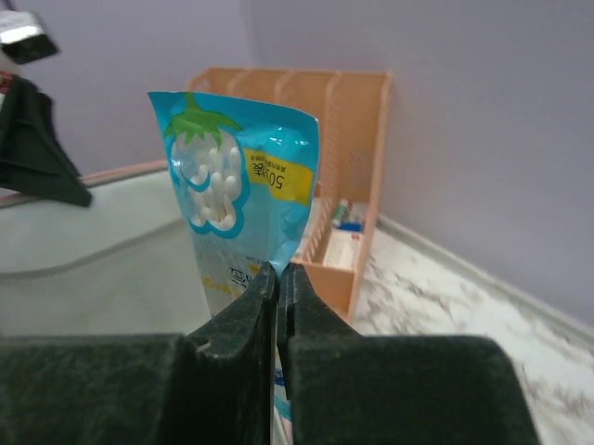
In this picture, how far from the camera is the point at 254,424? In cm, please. 6.5 centimeters
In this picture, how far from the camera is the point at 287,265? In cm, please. 13.5 centimeters
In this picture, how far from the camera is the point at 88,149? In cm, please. 68.8 centimeters
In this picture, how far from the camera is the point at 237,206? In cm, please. 14.4 centimeters
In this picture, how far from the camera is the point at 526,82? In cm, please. 43.1 centimeters
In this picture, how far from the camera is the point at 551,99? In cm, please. 42.0 centimeters
